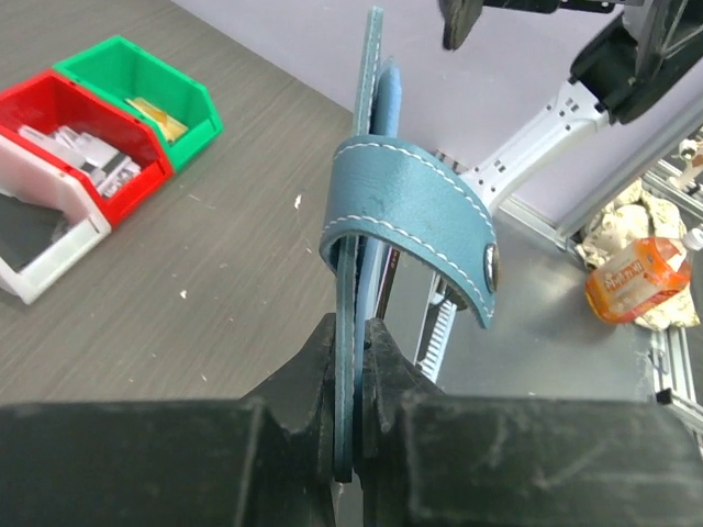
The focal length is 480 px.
Is it the holder at (357,221) or the surface at (86,138) that's farther from the camera?

the surface at (86,138)

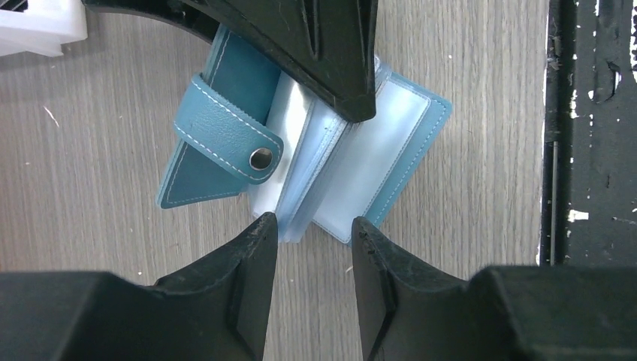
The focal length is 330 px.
Is it the black rail at (586,150) or the surface at (25,70) that's farther from the camera?

the surface at (25,70)

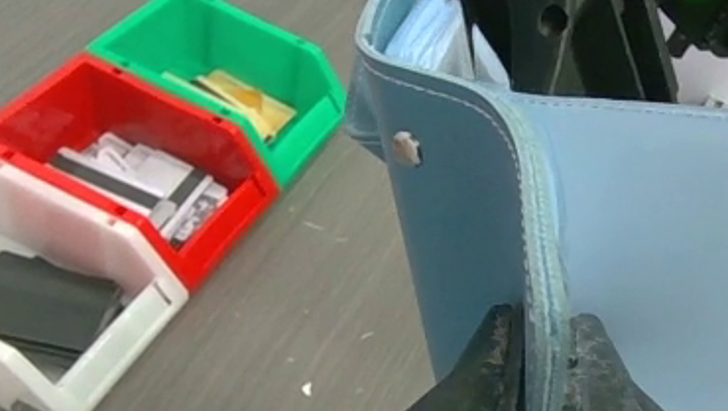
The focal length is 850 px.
Is it the dark grey card at (42,301) or the green bin at (160,16) that's farther from the camera?

the green bin

